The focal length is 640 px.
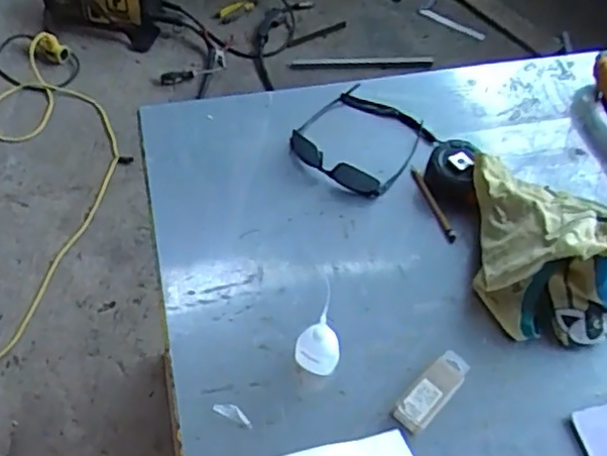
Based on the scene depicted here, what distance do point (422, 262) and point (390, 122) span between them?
0.751 ft

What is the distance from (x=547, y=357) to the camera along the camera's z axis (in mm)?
713

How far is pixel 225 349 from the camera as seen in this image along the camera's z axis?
2.238 ft

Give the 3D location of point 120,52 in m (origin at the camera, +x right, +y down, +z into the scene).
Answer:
(-0.558, -0.533, 1.940)

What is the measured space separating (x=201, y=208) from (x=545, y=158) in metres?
0.475

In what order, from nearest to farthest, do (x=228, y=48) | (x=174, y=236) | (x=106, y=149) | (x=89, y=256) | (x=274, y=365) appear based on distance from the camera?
(x=274, y=365)
(x=174, y=236)
(x=89, y=256)
(x=106, y=149)
(x=228, y=48)

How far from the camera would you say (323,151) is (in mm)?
821

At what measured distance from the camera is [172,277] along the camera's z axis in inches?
28.43

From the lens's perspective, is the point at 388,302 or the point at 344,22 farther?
the point at 344,22

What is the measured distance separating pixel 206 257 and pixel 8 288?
39.99 inches

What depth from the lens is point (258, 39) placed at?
198.2 cm

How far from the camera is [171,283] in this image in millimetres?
714

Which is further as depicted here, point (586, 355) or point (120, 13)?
point (120, 13)

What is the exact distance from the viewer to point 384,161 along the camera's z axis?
850mm

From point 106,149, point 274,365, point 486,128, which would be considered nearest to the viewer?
point 274,365

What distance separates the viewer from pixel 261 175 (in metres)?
0.791

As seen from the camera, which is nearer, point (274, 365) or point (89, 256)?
point (274, 365)

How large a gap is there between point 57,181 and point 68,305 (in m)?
0.344

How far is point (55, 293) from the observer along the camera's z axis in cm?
154.9

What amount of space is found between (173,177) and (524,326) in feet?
1.460

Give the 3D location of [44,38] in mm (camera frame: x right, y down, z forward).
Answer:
(-769, -562, 1894)

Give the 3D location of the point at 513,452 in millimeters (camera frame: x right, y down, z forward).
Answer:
(209, 223, 631)

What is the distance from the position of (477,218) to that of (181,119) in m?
0.398
